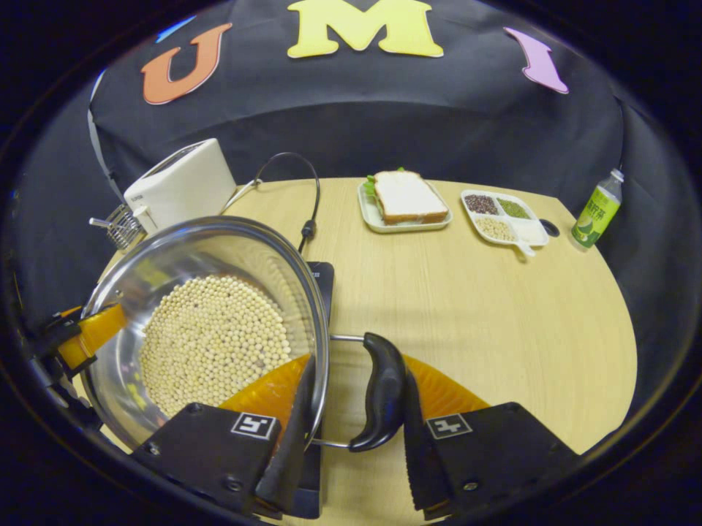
| depth at the pot at (202, 251) (millimetres) | 214 |
| the sandwich plate at (404, 199) camera range (millimetres) | 363 |
| greater camera distance (the wooden table at (503, 314), the divided dish at (503, 215)) | divided dish |
